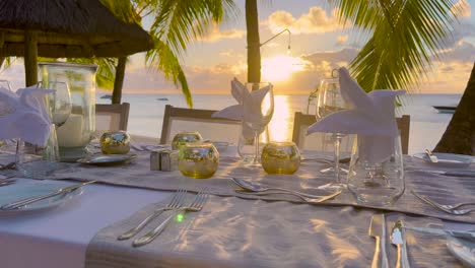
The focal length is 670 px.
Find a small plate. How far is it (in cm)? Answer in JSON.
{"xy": [108, 159], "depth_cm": 145.2}
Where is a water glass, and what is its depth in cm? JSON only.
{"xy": [377, 170], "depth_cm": 110.1}
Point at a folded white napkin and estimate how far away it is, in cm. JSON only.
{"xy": [363, 119], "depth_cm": 111.4}
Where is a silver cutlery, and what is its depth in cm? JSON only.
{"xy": [294, 194], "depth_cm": 116.3}
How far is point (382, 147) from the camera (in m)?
1.09
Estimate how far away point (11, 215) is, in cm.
103.4
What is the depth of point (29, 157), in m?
1.33
